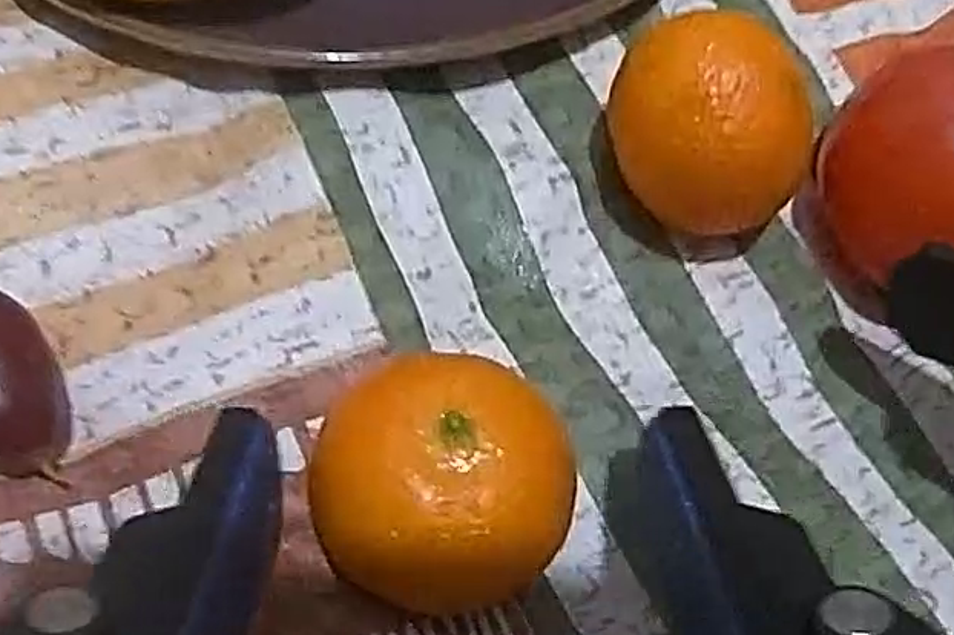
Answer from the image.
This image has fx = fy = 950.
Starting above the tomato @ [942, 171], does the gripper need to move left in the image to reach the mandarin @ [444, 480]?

yes

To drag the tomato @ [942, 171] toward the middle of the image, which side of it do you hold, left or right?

left

